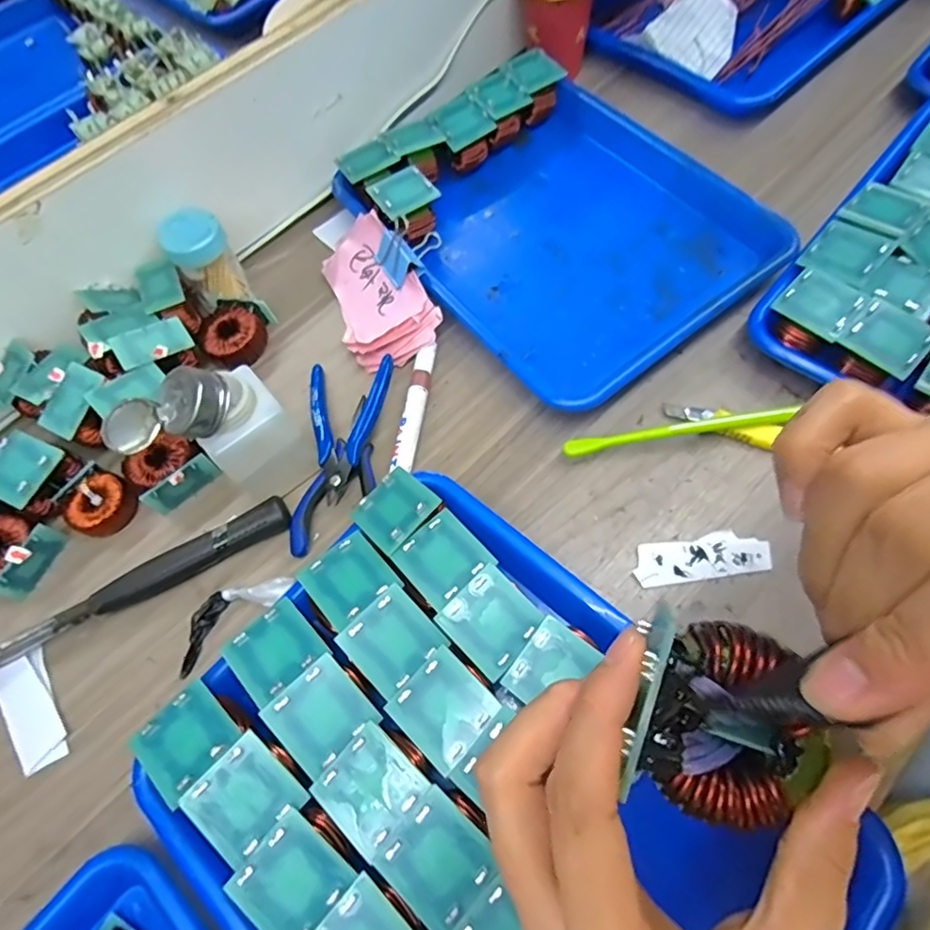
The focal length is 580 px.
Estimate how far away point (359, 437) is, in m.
0.41
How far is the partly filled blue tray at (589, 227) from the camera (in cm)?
46.6
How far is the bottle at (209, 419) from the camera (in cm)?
36.6
